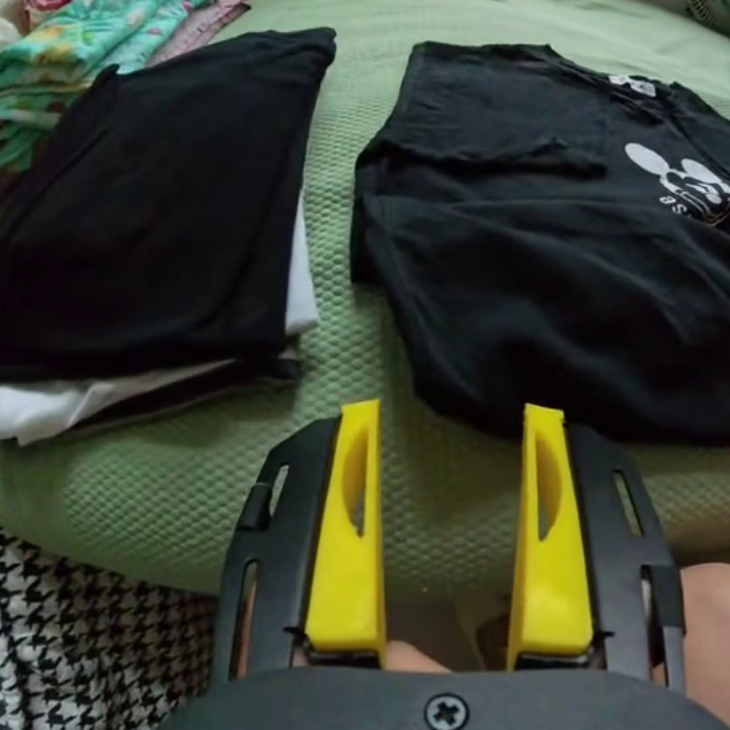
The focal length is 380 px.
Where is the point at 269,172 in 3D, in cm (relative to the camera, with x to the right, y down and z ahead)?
(-5.7, -10.9, 20.3)

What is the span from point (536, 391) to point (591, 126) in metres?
0.248

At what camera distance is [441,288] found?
0.172m

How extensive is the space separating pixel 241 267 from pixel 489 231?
121 millimetres

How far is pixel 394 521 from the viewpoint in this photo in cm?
16.0

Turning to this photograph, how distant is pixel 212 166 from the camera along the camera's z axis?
7.94 inches

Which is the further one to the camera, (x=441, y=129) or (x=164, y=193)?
(x=441, y=129)

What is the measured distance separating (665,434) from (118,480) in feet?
0.939

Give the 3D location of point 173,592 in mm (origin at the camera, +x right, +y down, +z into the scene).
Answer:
(-231, 238, 352)

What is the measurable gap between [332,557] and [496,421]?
0.333ft

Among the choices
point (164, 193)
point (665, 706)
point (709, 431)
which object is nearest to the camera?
point (665, 706)

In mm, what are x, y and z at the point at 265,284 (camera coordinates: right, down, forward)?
(-49, -39, 182)

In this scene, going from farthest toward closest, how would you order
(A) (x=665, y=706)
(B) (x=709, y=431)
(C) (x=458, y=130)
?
(C) (x=458, y=130) → (B) (x=709, y=431) → (A) (x=665, y=706)

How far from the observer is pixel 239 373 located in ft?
0.597

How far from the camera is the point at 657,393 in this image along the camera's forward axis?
0.141 meters

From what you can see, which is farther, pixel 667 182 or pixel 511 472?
pixel 667 182

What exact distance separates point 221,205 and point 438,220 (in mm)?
115

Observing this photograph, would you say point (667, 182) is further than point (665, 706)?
Yes

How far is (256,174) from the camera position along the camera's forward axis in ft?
0.661

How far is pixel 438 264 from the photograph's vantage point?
17.5 centimetres

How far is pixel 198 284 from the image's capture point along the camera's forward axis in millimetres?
179

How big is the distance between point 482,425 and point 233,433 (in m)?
0.119

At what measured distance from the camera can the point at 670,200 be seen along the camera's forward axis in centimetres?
19.4
